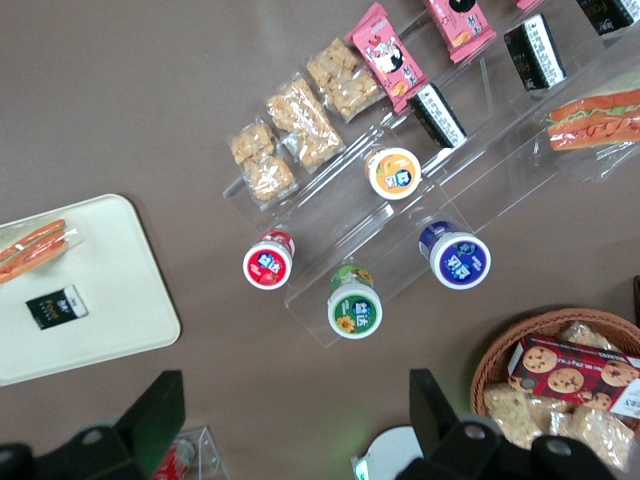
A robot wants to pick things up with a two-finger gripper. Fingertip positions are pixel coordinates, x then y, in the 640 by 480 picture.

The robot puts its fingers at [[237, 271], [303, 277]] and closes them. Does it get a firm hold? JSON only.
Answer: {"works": true}

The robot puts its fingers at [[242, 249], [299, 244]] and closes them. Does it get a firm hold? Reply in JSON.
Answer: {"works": true}

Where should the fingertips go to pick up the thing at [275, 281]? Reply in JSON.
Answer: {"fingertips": [[243, 244], [298, 274]]}

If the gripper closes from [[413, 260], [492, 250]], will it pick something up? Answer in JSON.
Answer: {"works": true}

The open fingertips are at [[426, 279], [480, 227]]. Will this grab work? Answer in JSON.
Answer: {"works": true}

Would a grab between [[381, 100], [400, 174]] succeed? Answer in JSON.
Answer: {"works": false, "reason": "misses"}

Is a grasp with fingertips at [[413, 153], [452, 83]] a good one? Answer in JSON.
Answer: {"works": false, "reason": "blocked"}

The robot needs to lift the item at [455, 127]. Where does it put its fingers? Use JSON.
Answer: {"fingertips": [[415, 132], [452, 104]]}

